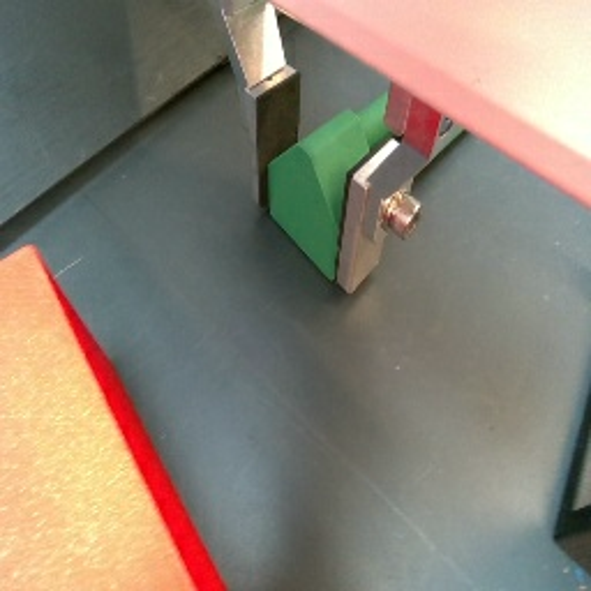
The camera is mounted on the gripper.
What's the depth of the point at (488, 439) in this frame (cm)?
11.9 cm
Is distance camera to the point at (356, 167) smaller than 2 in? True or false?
False
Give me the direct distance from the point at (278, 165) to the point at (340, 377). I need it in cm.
6.3 cm
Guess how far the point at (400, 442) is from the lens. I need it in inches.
4.7 in
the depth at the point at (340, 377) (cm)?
12.9 cm
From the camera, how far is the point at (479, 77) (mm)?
55 mm
